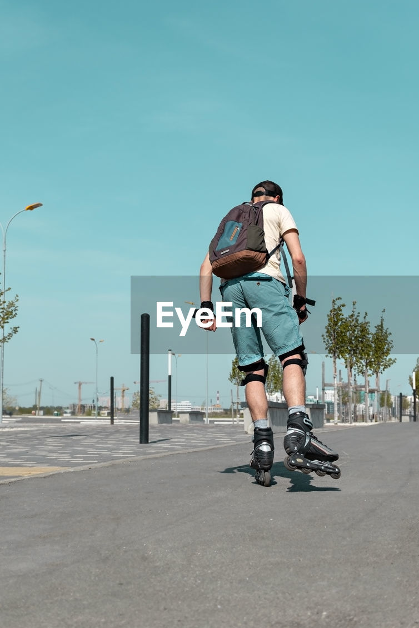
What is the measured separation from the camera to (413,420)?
63547 millimetres

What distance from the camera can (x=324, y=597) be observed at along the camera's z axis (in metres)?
2.17

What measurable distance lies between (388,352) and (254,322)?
48.6 metres

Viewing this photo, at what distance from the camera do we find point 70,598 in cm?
220

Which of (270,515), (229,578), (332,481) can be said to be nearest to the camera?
(229,578)

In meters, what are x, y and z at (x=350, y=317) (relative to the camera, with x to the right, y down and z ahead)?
(9.06, 0.20, 48.63)

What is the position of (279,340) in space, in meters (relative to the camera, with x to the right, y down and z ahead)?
(0.48, 0.18, 5.19)

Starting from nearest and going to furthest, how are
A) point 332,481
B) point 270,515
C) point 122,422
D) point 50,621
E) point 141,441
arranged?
1. point 50,621
2. point 270,515
3. point 332,481
4. point 141,441
5. point 122,422

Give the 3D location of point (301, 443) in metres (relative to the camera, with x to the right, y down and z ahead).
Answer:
(0.56, 0.80, 4.65)

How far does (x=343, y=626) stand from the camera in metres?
1.92

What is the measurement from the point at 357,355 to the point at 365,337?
1.30 meters

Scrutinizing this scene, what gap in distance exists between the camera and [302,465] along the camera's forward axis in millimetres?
4615

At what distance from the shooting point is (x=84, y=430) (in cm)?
2449

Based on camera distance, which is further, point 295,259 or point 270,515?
point 295,259

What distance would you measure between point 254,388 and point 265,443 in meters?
0.55

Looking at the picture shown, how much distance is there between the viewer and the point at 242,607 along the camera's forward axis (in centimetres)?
209

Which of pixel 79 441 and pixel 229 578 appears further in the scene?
pixel 79 441

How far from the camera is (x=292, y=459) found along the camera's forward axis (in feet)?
15.2

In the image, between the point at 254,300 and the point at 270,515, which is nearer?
the point at 270,515

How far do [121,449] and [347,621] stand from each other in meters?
9.20

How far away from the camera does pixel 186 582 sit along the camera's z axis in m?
2.36

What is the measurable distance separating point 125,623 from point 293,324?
3.44m

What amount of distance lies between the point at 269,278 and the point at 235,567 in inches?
118
